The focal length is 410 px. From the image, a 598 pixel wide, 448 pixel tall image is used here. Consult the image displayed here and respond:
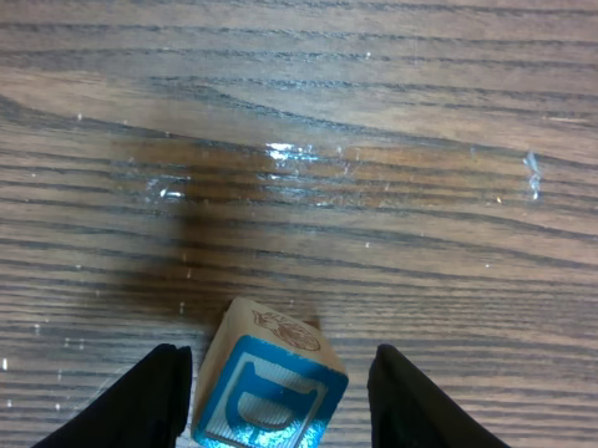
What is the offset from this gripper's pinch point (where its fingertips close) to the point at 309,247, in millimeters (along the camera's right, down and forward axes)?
(12, -27, 28)

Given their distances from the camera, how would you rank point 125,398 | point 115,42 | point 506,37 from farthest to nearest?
1. point 506,37
2. point 115,42
3. point 125,398

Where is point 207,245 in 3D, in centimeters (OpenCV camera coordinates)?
(-2.7, 0.6, 11.7)

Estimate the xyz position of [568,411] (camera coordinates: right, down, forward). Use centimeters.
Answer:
(9.4, 6.6, 14.8)

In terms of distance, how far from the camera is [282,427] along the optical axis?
8.8 cm

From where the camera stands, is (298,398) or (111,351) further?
(111,351)

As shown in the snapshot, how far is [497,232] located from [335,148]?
0.060 meters

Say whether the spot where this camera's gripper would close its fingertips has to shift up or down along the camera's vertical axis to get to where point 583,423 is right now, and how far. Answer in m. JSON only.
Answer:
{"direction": "down", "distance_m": 0.037}

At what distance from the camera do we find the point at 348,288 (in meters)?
0.127

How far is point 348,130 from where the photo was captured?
12.1cm

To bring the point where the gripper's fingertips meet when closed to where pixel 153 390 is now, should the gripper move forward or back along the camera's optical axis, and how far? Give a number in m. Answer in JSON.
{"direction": "back", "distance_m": 0.017}

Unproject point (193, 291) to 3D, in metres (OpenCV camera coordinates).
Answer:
(-0.031, 0.020, 0.118)

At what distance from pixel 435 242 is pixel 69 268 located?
0.362 feet

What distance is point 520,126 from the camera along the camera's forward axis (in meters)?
0.132

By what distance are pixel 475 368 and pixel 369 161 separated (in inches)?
3.09

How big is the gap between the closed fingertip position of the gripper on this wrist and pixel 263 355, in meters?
0.010

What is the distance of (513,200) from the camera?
13.4 centimetres

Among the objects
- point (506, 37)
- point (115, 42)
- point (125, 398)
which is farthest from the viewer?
point (506, 37)

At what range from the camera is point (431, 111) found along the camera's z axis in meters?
0.126

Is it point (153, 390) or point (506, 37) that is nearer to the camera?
point (153, 390)

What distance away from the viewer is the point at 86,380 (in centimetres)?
11.5

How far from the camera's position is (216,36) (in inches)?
4.38

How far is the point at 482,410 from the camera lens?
141 millimetres

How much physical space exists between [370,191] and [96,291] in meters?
0.086

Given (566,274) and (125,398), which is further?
(566,274)

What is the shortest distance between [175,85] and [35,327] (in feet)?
0.264
